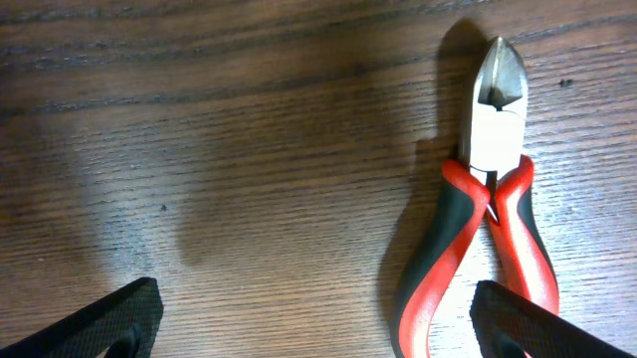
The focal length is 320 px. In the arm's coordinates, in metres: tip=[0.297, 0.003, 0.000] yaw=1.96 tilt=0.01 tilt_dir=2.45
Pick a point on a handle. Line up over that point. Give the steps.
Handle: at (463, 199)
Going straight down, the gripper lands at: (314, 270)
Gap right in the image ≈ 0.037 m
Gap up in the image ≈ 0.033 m
Image right, in the arm's axes = (cos(yaw), sin(yaw)) = (cos(1.96), sin(1.96)) = (-0.379, 0.925)
Image up, in the arm's axes = (-sin(yaw), cos(yaw)) = (-0.925, -0.379)
Move = gap right × image right + gap up × image up = 0.037 × (-0.379, 0.925) + 0.033 × (-0.925, -0.379) = (-0.045, 0.022) m
Target = tip + move = (0.297, 0.003) + (-0.045, 0.022) = (0.252, 0.025) m
Length of the move = √((-0.045)² + 0.022²) = 0.050 m
Lined up before the move (within 0.02 m)? 0.050 ≥ 0.02, so no
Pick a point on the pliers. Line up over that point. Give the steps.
Pliers: at (488, 179)
Going straight down, the gripper lands at: (314, 270)
Gap right in the image ≈ 0.043 m
Gap up in the image ≈ 0.037 m
Image right, in the arm's axes = (cos(yaw), sin(yaw)) = (cos(1.96), sin(1.96)) = (-0.379, 0.925)
Image up, in the arm's axes = (-sin(yaw), cos(yaw)) = (-0.925, -0.379)
Move = gap right × image right + gap up × image up = 0.043 × (-0.379, 0.925) + 0.037 × (-0.925, -0.379) = (-0.051, 0.026) m
Target = tip + move = (0.297, 0.003) + (-0.051, 0.026) = (0.246, 0.029) m
Length of the move = √((-0.051)² + 0.026²) = 0.057 m
Lined up before the move (within 0.02 m)? 0.057 ≥ 0.02, so no
